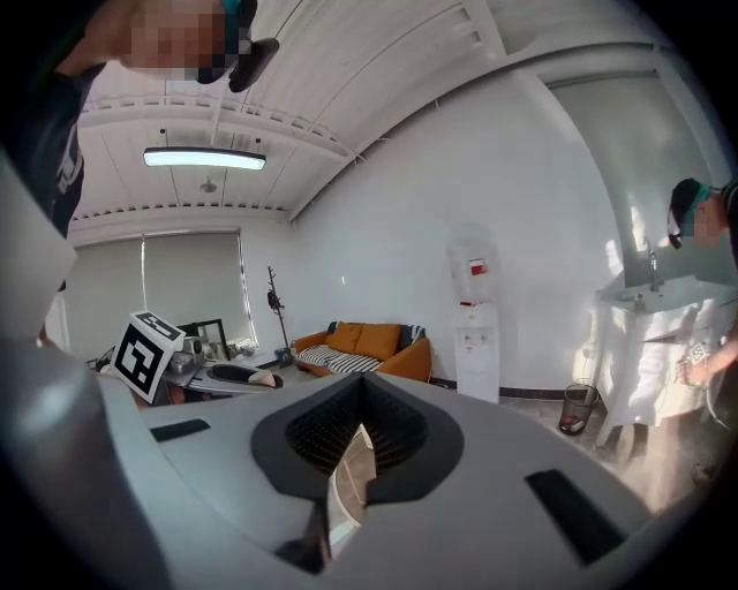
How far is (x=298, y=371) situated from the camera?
2.509m

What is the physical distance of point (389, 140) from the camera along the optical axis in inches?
62.39

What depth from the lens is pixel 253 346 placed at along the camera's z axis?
8.737ft

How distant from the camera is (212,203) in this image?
2148 mm

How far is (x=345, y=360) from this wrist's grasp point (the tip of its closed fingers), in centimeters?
185.1

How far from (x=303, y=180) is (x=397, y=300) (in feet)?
7.535

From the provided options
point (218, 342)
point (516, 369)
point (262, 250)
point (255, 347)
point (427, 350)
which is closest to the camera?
point (516, 369)

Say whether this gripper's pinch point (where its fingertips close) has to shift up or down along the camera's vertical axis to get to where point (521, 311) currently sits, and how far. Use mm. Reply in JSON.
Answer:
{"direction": "down", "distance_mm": 108}

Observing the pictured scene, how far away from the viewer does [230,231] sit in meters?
2.607

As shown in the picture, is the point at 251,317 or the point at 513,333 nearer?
the point at 513,333

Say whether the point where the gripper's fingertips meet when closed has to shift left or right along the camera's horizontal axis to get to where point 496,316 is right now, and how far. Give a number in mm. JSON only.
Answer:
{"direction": "right", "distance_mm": 829}

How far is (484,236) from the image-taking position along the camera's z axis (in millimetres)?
1152

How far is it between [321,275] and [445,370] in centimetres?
225.6

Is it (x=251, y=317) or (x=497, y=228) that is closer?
(x=497, y=228)

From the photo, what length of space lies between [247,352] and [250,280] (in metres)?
1.259

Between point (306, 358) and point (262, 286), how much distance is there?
1.660 metres

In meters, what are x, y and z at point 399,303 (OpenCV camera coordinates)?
(0.350, 0.147, 1.818)

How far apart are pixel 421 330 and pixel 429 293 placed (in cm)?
37.8

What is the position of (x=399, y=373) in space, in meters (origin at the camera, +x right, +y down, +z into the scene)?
(0.259, 0.661, 1.271)

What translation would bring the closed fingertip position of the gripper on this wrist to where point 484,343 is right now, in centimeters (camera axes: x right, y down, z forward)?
(78.4, 30.4, 88.0)

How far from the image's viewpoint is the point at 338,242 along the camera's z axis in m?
2.415

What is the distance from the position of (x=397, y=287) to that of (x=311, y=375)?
1.789 metres

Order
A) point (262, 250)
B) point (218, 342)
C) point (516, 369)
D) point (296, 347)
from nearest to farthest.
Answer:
point (516, 369), point (218, 342), point (296, 347), point (262, 250)

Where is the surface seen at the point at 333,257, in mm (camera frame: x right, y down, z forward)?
(-487, -482, 2540)

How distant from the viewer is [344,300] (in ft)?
8.140

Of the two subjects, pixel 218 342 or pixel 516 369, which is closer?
pixel 516 369

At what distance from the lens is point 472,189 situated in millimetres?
1145
